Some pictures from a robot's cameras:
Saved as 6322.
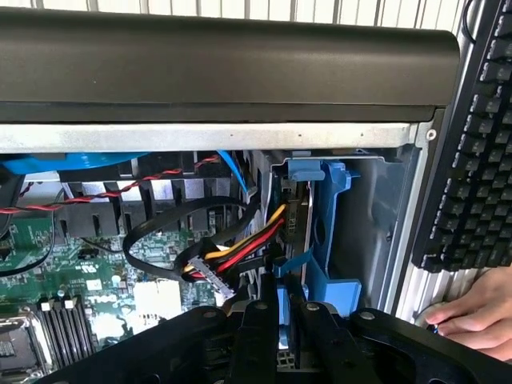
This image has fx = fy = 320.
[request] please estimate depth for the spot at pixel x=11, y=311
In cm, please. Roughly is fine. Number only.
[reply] 30
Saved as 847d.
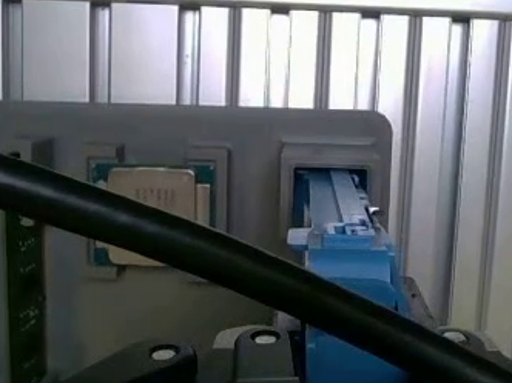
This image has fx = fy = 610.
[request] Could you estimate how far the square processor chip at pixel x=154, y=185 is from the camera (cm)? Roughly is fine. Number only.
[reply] 26
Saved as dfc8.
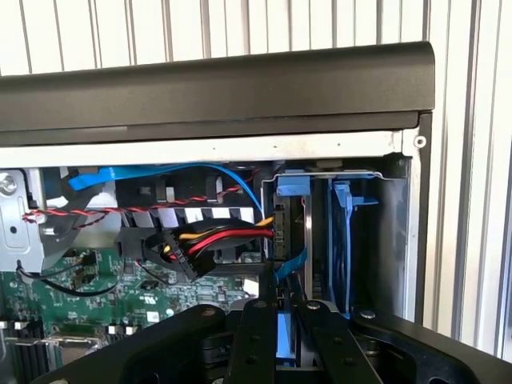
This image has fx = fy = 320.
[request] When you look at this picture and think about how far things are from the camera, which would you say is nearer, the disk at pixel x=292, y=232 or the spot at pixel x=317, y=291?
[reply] disk at pixel x=292, y=232
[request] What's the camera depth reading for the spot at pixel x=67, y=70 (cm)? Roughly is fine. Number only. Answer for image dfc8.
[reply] 33
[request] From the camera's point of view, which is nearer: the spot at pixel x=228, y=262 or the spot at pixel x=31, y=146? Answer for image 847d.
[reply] spot at pixel x=228, y=262
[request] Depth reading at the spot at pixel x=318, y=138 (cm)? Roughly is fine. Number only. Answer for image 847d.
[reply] 26
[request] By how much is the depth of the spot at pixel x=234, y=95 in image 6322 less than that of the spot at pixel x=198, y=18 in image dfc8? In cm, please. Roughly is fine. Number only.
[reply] 19
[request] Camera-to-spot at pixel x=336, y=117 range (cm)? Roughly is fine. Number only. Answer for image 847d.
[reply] 26
